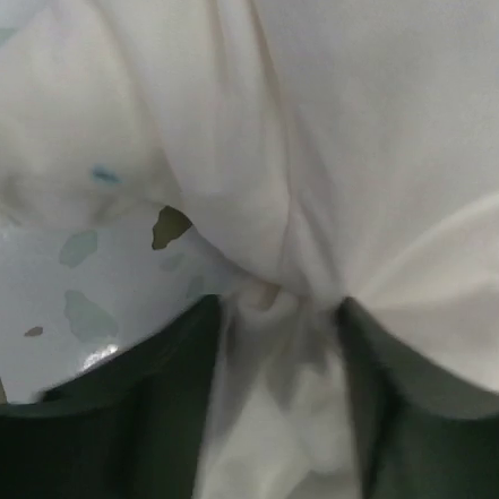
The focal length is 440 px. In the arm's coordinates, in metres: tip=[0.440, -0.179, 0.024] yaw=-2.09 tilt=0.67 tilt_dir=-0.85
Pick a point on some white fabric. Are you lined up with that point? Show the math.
White fabric: pixel (415, 137)
Where the gripper would land if it went straight down: (278, 302)
Gap right in the image ~ 0.047 m
Gap up in the image ~ 0.055 m
Image right, in the arm's axes = (cos(yaw), sin(yaw)) = (cos(-2.09), sin(-2.09)) = (-0.496, -0.868)
Image up, in the arm's axes = (-sin(yaw), cos(yaw)) = (0.868, -0.496)
Move = gap right * image right + gap up * image up = 0.047 * (-0.496, -0.868) + 0.055 * (0.868, -0.496) = (0.024, -0.068) m
New position = tip + move = (0.440, -0.179) + (0.024, -0.068) = (0.464, -0.247) m
Distance to move = sqrt(0.024**2 + (-0.068)**2) = 0.072 m
Lined up (within 0.02 m)? 0.072 >= 0.02, so no
